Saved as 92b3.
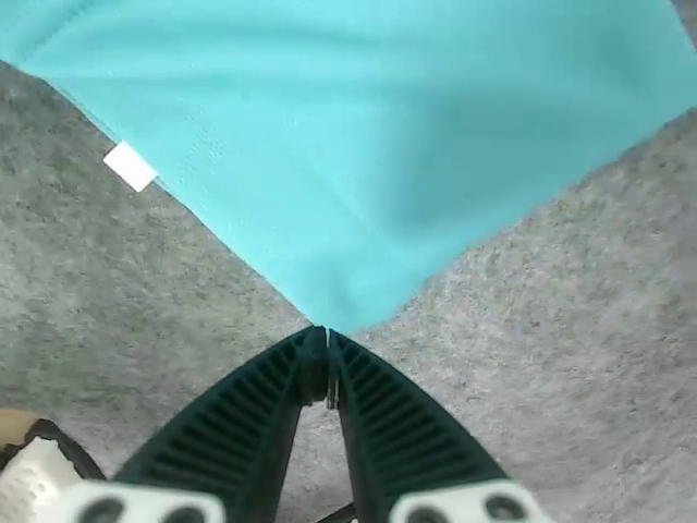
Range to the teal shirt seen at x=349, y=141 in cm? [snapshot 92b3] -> Along the camera's viewing axis, the teal shirt seen at x=349, y=141 is 17.2 centimeters out.
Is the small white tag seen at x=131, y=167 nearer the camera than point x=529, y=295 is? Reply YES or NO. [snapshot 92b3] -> YES
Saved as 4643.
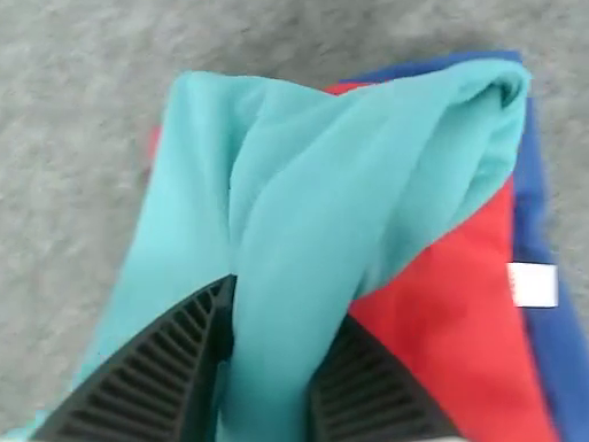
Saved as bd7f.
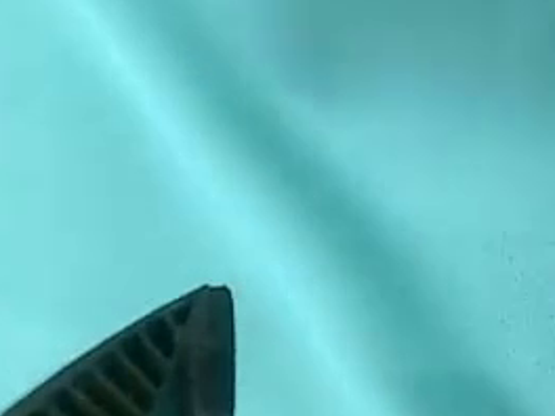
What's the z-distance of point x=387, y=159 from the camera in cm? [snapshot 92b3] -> Point x=387, y=159 lies at roughly 17.5 centimeters from the camera.
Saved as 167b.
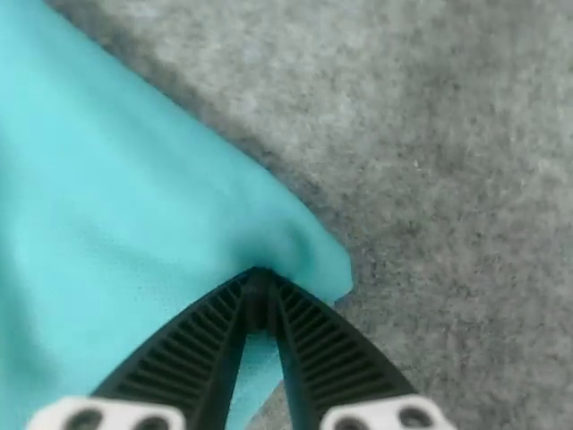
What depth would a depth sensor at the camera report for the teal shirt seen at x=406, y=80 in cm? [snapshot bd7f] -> In camera coordinates, the teal shirt seen at x=406, y=80 has a depth of 17.2 centimeters.
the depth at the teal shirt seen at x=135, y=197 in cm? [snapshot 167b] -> The z-distance from the camera to the teal shirt seen at x=135, y=197 is 12.1 centimeters.
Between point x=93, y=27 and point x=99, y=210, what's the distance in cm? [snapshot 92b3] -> The distance from point x=93, y=27 to point x=99, y=210 is 6.3 centimeters.
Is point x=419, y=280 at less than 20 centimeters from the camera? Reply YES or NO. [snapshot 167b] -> YES
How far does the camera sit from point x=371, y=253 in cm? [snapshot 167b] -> Point x=371, y=253 appears at a camera distance of 13.4 centimeters.
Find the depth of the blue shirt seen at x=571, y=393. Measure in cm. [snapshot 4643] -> The z-distance from the camera to the blue shirt seen at x=571, y=393 is 17.7 centimeters.
